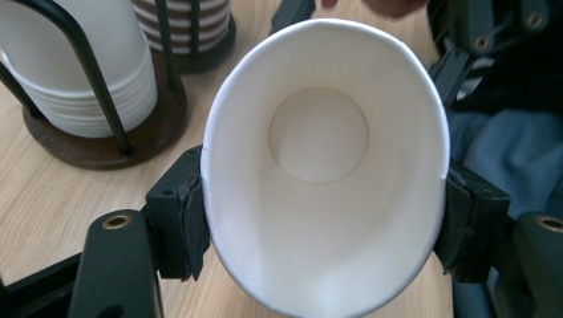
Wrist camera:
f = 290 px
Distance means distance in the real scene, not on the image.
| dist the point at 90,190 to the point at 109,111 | 2.7 in. |
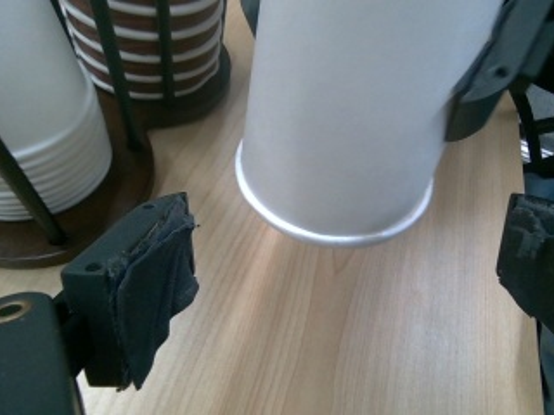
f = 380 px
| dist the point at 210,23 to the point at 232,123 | 2.5 in. |
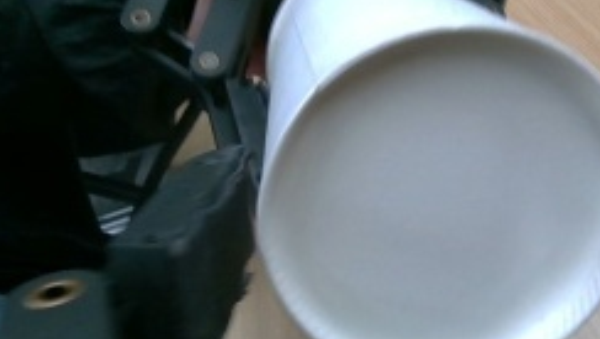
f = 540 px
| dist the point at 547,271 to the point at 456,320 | 0.6 in. |
